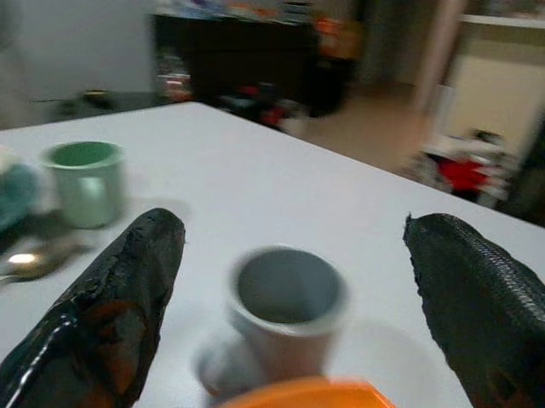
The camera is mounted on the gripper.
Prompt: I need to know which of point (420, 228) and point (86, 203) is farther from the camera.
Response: point (86, 203)

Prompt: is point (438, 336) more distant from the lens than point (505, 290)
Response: yes

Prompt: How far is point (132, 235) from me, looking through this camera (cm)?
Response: 8

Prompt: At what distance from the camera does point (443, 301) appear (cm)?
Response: 8

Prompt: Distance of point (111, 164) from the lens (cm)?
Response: 38

